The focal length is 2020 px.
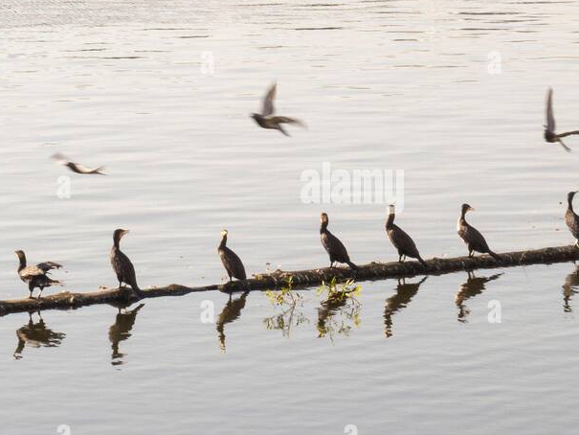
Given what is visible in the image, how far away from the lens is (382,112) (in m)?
50.0

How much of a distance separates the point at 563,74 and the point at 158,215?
768 inches

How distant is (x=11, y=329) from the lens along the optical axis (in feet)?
104

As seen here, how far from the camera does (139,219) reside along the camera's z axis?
3886cm

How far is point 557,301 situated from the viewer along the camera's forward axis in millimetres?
33058

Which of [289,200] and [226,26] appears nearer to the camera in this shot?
[289,200]

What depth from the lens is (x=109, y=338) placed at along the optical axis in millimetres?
31118

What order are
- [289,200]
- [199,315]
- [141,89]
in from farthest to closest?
[141,89] → [289,200] → [199,315]

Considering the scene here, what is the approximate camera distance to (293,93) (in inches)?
2079

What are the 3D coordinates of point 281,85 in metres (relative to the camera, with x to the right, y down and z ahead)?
(-0.20, -3.51, 53.97)

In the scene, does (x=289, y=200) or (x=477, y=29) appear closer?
(x=289, y=200)

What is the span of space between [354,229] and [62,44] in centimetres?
2431

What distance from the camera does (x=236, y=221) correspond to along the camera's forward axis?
3861 cm

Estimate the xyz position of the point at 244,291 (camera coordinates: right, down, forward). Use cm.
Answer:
(-74, 122, 3319)

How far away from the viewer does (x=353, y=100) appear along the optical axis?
170 feet

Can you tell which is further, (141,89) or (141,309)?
(141,89)

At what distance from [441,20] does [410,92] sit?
43.5ft

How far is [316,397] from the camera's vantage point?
28171 mm

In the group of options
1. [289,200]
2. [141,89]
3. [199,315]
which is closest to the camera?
[199,315]

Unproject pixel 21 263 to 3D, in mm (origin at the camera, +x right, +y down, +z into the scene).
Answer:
(-4331, 751, 32864)

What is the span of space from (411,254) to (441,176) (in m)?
8.59

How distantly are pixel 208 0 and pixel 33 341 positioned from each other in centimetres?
3891

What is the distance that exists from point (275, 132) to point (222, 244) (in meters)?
16.0
